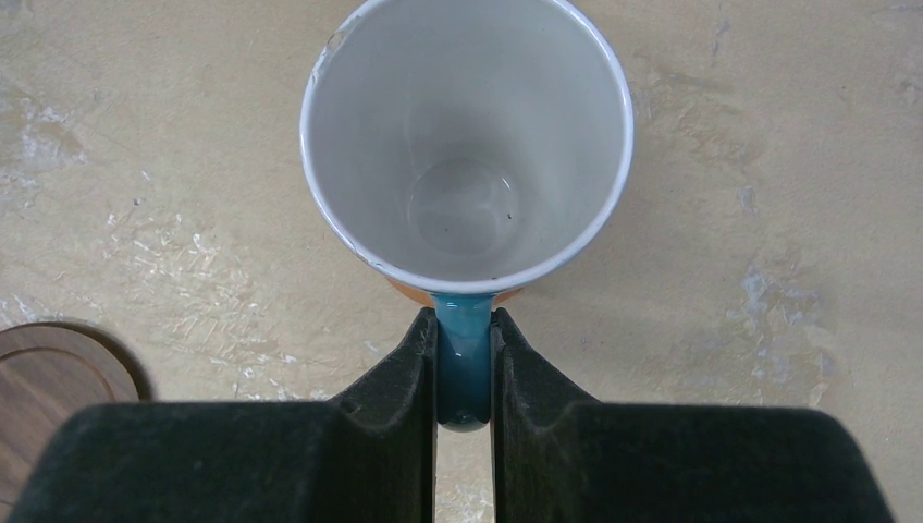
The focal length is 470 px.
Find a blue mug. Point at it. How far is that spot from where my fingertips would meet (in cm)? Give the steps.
Where the fingertips would meet: pixel (465, 317), depth ≈ 15.0 cm
Blue mug: pixel (469, 124), depth ≈ 16.6 cm
Forward = object depth - fingertip depth = 16.6 - 15.0 = 1.6 cm
Right of the fingertips ≈ 0.1 cm
Down from the fingertips ≈ -6.6 cm
Distance = √(forward² + right² + down²) = √(1.6² + 0.1² + (-6.6)²) = 6.8 cm
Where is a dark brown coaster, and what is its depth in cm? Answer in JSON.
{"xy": [65, 375], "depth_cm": 20.7}
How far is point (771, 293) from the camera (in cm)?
23.1
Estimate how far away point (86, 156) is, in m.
0.216
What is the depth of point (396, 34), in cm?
12.5
